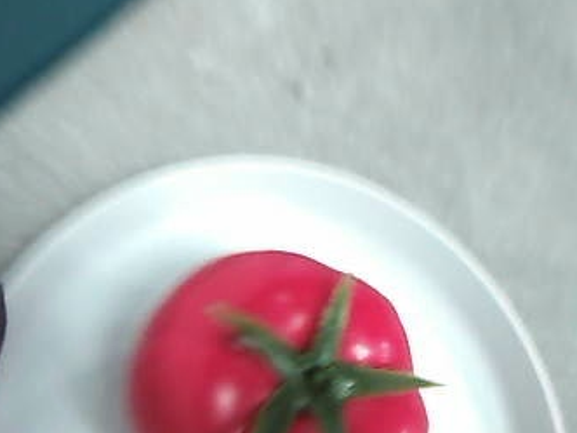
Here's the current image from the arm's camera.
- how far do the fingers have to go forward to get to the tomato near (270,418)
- 4.8 cm
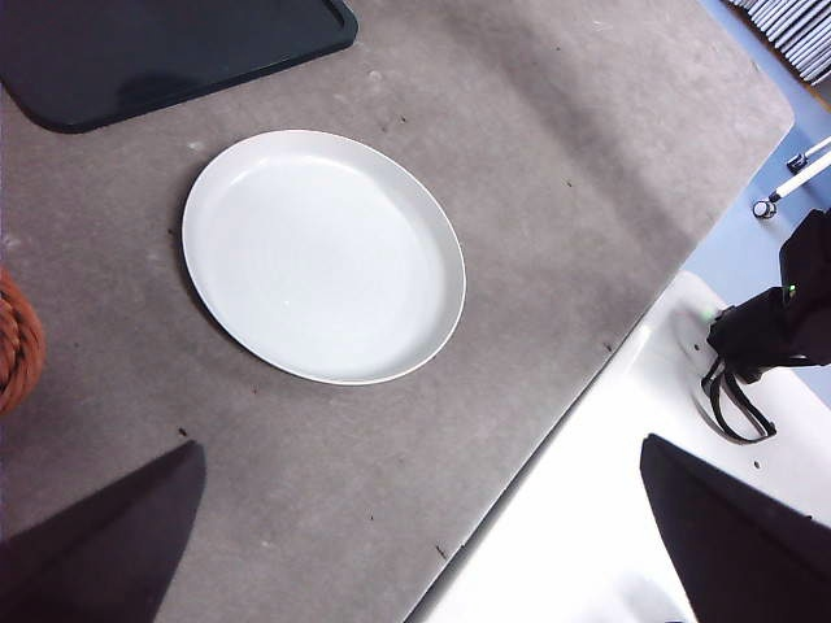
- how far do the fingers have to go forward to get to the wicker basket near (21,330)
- 12.0 cm
